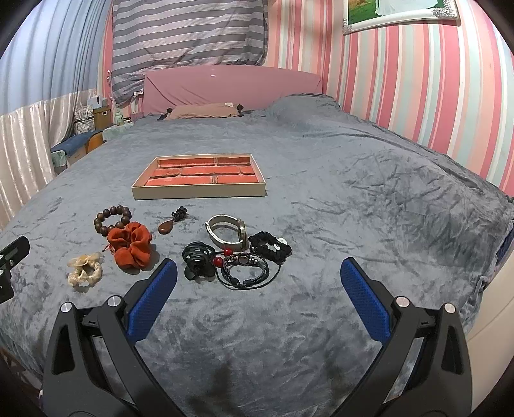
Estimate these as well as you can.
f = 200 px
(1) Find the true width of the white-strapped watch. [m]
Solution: 0.068m
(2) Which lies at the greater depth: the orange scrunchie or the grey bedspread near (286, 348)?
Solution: the orange scrunchie
